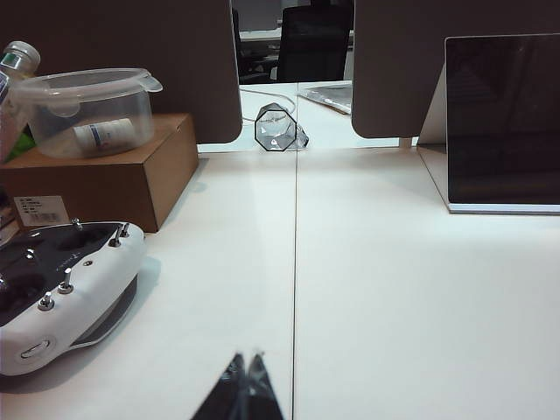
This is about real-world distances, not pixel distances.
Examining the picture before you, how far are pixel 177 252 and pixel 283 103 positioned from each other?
729mm

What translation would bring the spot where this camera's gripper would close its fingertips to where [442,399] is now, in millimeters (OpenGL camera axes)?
(114, -90, -176)

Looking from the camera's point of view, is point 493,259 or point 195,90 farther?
point 195,90

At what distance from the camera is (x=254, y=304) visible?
1.194 feet

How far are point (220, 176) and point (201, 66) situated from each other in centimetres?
17.6

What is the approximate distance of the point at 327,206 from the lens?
0.53m

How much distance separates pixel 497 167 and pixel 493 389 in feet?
1.07

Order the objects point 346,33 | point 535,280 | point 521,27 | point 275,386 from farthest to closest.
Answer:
point 346,33
point 521,27
point 535,280
point 275,386

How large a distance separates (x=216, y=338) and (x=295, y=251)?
0.468 feet

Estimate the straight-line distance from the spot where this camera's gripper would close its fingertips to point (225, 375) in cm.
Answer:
21.8

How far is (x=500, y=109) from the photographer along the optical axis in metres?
0.53

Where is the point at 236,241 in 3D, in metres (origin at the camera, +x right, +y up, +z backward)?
(-0.059, -0.035, -0.464)

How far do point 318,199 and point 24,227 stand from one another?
1.237ft

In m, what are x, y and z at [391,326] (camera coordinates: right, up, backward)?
(0.087, -0.096, -0.332)

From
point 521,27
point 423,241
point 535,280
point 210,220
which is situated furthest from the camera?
point 521,27

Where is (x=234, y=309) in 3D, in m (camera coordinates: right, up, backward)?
(-0.048, -0.089, -0.359)

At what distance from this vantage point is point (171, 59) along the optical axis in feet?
2.06

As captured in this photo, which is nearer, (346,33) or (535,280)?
(535,280)

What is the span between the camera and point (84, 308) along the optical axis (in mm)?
293

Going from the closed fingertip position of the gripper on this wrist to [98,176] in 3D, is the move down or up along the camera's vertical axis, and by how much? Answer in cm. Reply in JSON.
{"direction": "up", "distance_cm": 7.8}

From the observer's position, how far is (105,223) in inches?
15.26

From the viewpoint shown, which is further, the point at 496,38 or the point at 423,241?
the point at 496,38

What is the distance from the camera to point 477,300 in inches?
14.02

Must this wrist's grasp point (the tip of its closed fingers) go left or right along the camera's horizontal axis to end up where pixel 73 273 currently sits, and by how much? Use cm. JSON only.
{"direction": "left", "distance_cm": 15.6}

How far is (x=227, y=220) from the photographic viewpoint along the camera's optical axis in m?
0.51

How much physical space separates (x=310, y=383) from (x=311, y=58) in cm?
219.4

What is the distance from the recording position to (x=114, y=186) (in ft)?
1.52
